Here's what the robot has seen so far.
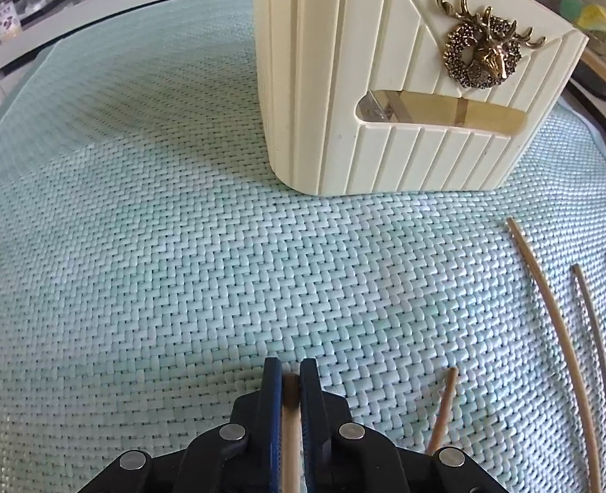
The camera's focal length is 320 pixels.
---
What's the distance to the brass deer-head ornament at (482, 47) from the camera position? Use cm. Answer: 9
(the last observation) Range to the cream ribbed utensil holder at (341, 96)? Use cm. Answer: 12
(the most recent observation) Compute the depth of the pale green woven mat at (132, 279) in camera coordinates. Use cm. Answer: 14
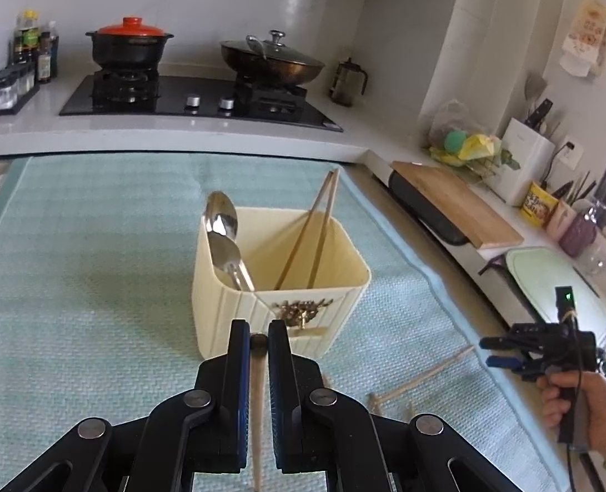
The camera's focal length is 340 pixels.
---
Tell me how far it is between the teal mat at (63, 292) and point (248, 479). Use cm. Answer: 31
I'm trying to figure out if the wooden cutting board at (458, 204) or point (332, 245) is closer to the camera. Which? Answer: point (332, 245)
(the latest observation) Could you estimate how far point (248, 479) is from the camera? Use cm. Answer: 26
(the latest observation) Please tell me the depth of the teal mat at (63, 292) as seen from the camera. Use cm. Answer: 35
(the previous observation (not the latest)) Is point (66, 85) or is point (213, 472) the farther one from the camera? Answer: point (66, 85)
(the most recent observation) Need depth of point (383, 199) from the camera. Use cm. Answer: 81
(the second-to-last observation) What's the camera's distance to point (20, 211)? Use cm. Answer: 16
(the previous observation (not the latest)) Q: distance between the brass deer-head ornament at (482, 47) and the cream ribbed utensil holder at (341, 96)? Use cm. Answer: 6
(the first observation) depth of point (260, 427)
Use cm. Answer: 8
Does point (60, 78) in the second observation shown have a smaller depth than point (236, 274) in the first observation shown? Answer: nope
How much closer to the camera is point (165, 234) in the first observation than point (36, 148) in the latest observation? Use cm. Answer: 38
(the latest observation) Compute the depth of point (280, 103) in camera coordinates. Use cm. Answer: 96
